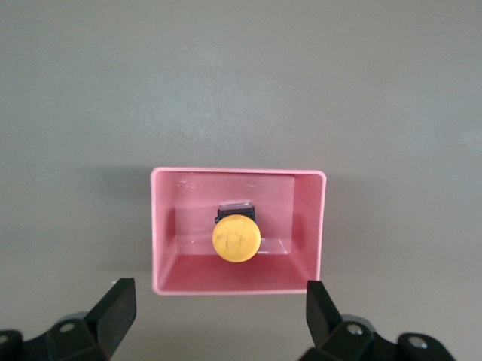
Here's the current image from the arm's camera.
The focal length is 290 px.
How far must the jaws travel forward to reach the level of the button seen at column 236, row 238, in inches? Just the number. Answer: 2.7
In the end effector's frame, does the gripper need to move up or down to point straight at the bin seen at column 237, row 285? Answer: down
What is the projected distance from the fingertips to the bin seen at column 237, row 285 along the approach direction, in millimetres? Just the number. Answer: 95
